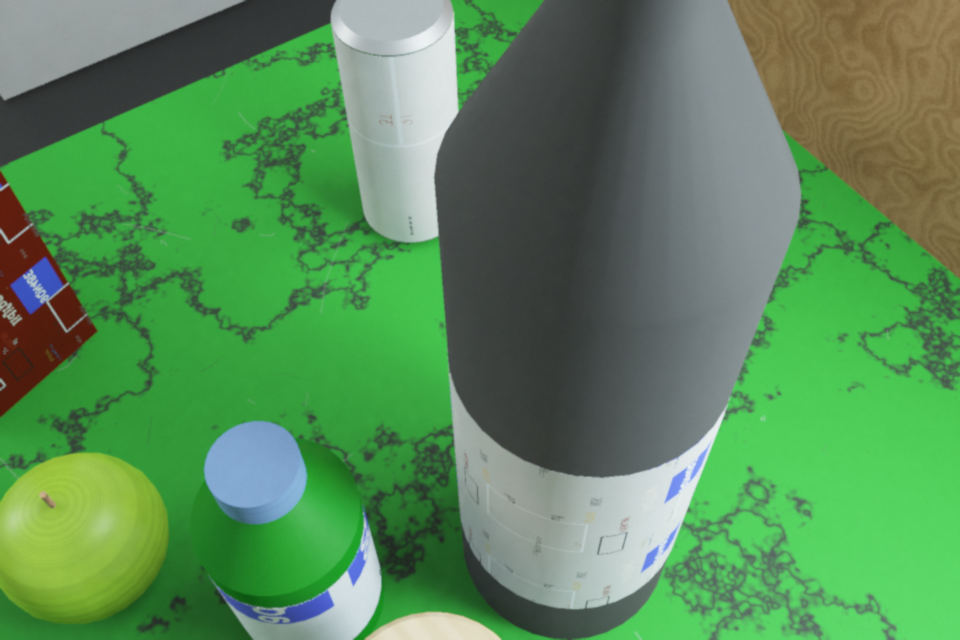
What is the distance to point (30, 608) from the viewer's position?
1.250 ft

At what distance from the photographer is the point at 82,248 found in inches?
20.78

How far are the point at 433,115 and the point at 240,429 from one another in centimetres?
19.3

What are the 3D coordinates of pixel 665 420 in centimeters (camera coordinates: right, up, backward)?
(4.8, -2.6, -25.7)

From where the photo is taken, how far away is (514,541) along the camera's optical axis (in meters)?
0.337

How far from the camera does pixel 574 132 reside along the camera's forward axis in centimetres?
20.0

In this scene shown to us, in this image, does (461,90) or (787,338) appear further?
(461,90)

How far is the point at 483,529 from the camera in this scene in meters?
0.352

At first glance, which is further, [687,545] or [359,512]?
[687,545]

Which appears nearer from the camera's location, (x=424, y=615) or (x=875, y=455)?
(x=424, y=615)

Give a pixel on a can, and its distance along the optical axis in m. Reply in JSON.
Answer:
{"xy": [397, 105], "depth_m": 0.440}

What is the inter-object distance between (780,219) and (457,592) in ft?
0.829

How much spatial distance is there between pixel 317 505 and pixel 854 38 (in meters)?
0.350

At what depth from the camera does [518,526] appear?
1.065ft

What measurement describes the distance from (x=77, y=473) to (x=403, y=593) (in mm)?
140

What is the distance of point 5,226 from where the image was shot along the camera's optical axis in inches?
16.38

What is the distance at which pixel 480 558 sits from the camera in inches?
15.04

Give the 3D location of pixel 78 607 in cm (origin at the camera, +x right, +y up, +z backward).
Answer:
(-15.3, -11.0, -38.0)
